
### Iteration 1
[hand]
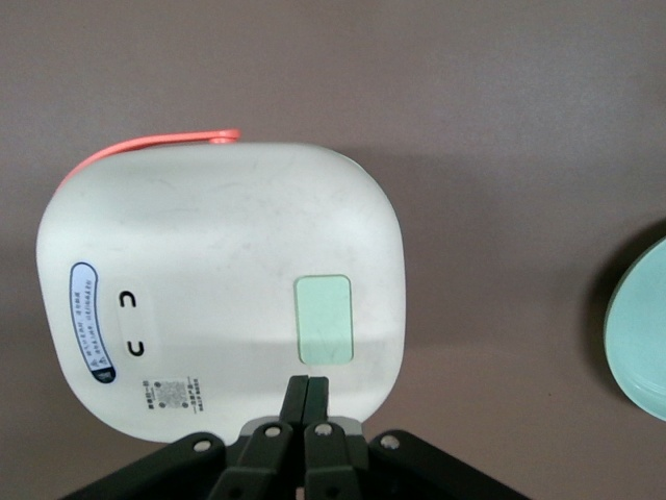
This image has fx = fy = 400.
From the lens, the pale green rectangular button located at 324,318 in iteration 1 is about 18.8 centimeters away.

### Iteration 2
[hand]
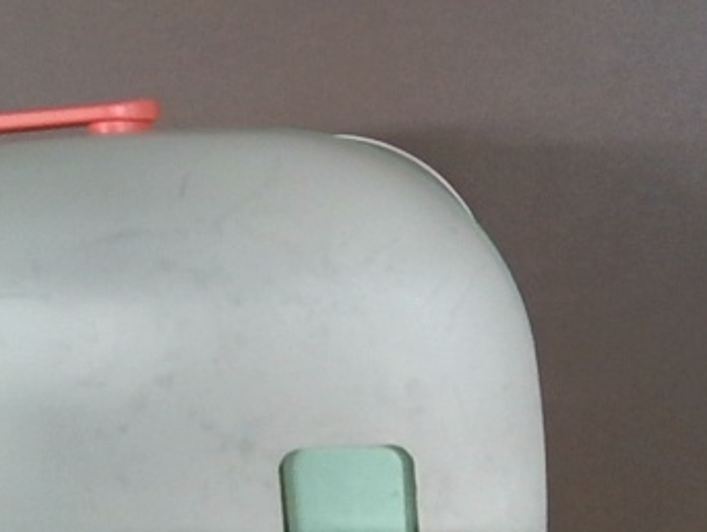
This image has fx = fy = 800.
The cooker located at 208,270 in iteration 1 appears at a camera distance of 18.3 centimeters.
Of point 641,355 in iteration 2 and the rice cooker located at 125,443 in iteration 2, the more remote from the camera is point 641,355 in iteration 2.
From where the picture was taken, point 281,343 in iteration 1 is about 19.1 centimeters away.
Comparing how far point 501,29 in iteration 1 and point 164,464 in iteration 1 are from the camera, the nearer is point 164,464 in iteration 1.
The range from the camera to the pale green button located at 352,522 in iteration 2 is 15.1 centimeters.
